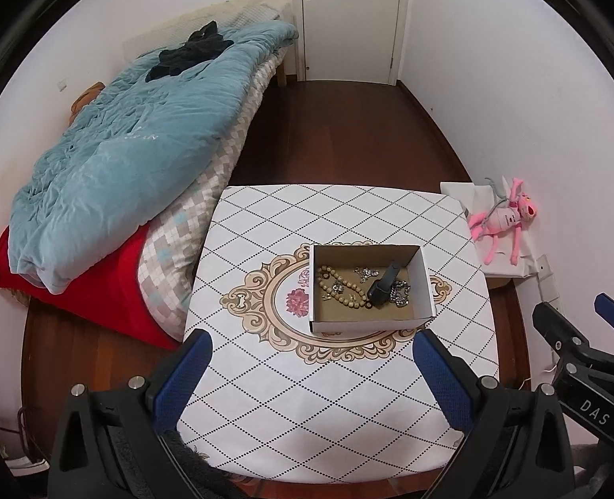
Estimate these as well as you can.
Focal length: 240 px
| lens-to-point [392, 142] distance | 134.8 centimetres |
| point [295, 314] or point [134, 401] in front | point [134, 401] |
| point [444, 185] depth (from camera) | 87.3 centimetres |
| viewer distance to point [351, 126] | 143.5 centimetres |
| measured depth of point [151, 223] | 44.7 centimetres |
| measured depth of point [406, 82] | 167.2 centimetres |
| point [134, 401]–point [444, 185] distance | 107.9 centimetres |
